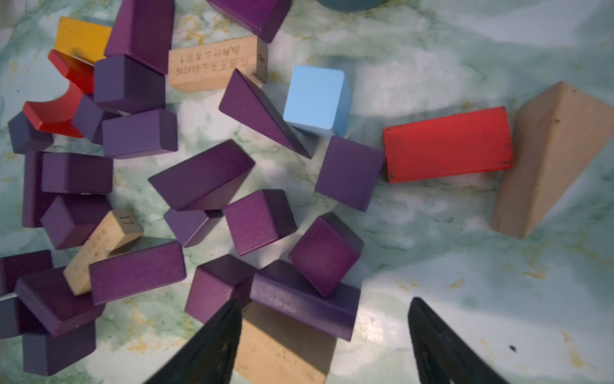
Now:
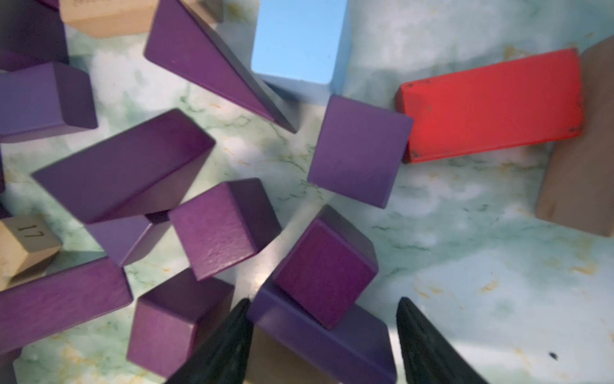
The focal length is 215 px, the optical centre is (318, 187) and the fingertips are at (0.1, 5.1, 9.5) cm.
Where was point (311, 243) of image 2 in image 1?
[315, 233]
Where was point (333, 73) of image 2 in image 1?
[334, 122]
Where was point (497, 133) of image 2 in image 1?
[450, 164]
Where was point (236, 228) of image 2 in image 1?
[266, 220]
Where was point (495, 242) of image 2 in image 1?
[460, 247]
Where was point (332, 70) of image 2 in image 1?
[333, 120]
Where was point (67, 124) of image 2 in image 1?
[162, 148]
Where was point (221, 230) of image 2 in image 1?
[256, 221]
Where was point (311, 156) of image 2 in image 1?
[318, 175]
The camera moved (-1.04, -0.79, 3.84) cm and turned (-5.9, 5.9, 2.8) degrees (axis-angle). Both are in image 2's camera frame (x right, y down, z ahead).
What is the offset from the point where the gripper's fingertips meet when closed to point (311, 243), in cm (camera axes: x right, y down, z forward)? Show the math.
Same point in image 1: (315, 233)
Lens distortion: small
Corrected for the turn = (315, 233) rotated by (5.9, -5.9, -2.8) degrees = (295, 211)
Shift in y = 211 − 243 = -32 px
Pixels from centre = 211 − 187 = 24 px
Depth = (focal length × move down − pixels from centre × move ahead) / shift = (215 × (-0.79) − 24 × 3.84) / (-32) = (-169.85 − 92.16) / (-32) = -262.01 / (-32) = 8.2 cm
Right of the camera = (x − centre x) × depth / focal length = (311 − 318) × 8.2 / 215 = -0.3 cm
Down from the camera = (y − centre y) × depth / focal length = (243 − 187) × 8.2 / 215 = 2.1 cm
Offset = (right, down, depth) − fingertips = (-0.3, 2.1, 8.2) − (0.1, 5.1, 9.5) = (-0.4, -3.0, -1.3) cm
Between the fingers? no
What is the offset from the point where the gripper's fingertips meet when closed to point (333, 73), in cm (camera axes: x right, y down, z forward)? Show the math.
Same point in image 1: (334, 122)
Lens distortion: small
Corrected for the turn = (334, 122) rotated by (5.9, -5.9, -2.8) degrees = (308, 97)
Shift in x = 308 − 333 = -25 px
Pixels from centre = 308 − 318 = -10 px
Depth = (focal length × move right − pixels from centre × move ahead) / shift = (215 × (-1.04) − (-10) × 3.84) / (-25) = (-223.6 − (-38.4)) / (-25) = -185.2 / (-25) = 7.4 cm
Right of the camera ≈ 0.5 cm
Down from the camera ≈ -3.7 cm
Offset = (right, down, depth) − fingertips = (0.5, -3.7, 7.4) − (0.1, 5.1, 9.5) = (0.4, -8.8, -2.1) cm
Between the fingers? no
